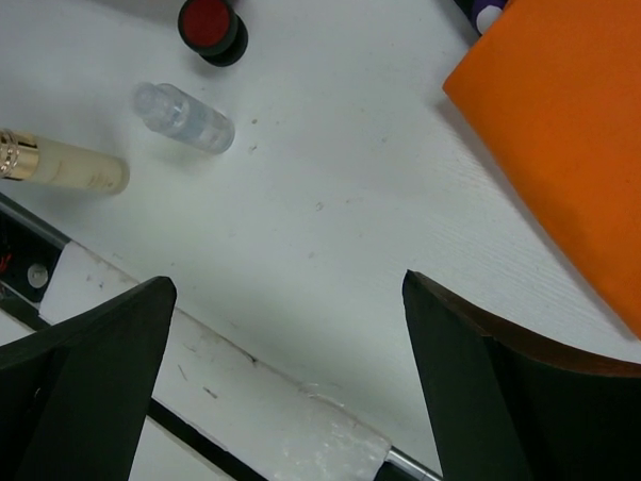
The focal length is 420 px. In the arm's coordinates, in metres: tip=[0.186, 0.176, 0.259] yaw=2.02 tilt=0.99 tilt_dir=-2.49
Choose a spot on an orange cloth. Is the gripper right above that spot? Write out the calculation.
Orange cloth: at (547, 86)
Going straight down, the gripper lands at: (377, 272)
Error right in the image ≈ 0.131 m
Error up in the image ≈ 0.130 m
Image right, in the arm's axes = (cos(yaw), sin(yaw)) = (cos(2.02), sin(2.02)) = (-0.434, 0.901)
Image up, in the arm's axes = (-sin(yaw), cos(yaw)) = (-0.901, -0.434)
Move = error right × image right + error up × image up = 0.131 × (-0.434, 0.901) + 0.130 × (-0.901, -0.434) = (-0.174, 0.062) m
New position = tip + move = (0.186, 0.176) + (-0.174, 0.062) = (0.012, 0.238) m
Length of the move = √((-0.174)² + 0.062²) = 0.185 m
Lined up (within 0.02 m)? 0.185 ≥ 0.02, so no
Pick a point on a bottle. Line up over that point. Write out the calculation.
Bottle: at (170, 113)
Going straight down, the gripper lands at: (377, 272)
Error right in the image ≈ -0.144 m
Error up in the image ≈ 0.127 m
Image right, in the arm's axes = (cos(yaw), sin(yaw)) = (cos(2.02), sin(2.02)) = (-0.434, 0.901)
Image up, in the arm's axes = (-sin(yaw), cos(yaw)) = (-0.901, -0.434)
Move = error right × image right + error up × image up = -0.144 × (-0.434, 0.901) + 0.127 × (-0.901, -0.434) = (-0.052, -0.185) m
New position = tip + move = (0.186, 0.176) + (-0.052, -0.185) = (0.134, -0.009) m
Length of the move = √((-0.052)² + (-0.185)²) = 0.192 m
Already lined up (within 0.02 m)? 0.192 ≥ 0.02, so no
